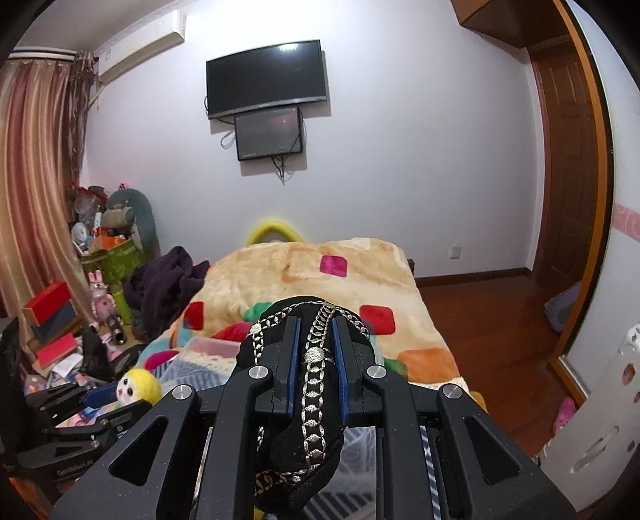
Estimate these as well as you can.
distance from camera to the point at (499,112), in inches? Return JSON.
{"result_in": 45.1}

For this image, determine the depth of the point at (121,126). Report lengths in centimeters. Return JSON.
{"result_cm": 125.8}

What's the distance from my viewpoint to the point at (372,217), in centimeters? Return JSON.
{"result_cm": 152.9}

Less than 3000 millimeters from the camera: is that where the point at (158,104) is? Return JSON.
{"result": true}

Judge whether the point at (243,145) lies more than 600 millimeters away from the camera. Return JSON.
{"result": true}

